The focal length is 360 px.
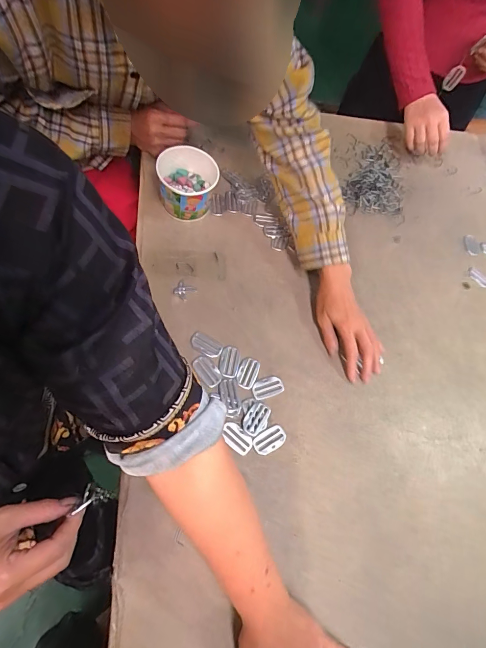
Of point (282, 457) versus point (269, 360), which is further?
point (269, 360)

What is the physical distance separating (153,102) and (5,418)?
526 mm

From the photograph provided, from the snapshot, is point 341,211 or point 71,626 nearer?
point 341,211

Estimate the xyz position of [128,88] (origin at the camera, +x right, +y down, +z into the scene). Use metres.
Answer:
(-0.166, -0.341, 0.515)

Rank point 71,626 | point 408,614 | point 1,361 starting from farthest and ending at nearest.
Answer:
point 71,626
point 408,614
point 1,361

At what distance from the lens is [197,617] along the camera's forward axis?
1.260ft

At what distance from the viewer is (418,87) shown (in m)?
0.757

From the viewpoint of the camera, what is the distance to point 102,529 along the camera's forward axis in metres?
0.613

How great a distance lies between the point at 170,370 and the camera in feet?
0.904

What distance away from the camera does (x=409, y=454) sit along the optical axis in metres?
0.504

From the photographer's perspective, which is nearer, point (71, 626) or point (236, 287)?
point (236, 287)

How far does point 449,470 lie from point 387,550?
0.149 metres

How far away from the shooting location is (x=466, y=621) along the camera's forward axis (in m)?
0.434

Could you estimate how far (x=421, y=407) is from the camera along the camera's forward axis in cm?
53.9

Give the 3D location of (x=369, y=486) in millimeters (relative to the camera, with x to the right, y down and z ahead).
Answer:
(170, 218, 479)

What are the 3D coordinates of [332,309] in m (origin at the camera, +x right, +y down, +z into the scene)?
(0.135, -0.023, 0.538)

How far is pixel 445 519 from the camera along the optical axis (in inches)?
18.90

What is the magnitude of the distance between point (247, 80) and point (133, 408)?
0.425 meters

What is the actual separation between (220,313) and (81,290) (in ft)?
1.045

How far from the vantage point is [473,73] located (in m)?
0.743

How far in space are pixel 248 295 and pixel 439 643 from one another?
0.494 metres

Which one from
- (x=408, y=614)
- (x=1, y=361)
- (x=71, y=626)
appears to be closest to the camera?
(x=1, y=361)

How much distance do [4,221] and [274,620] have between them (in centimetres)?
40.9
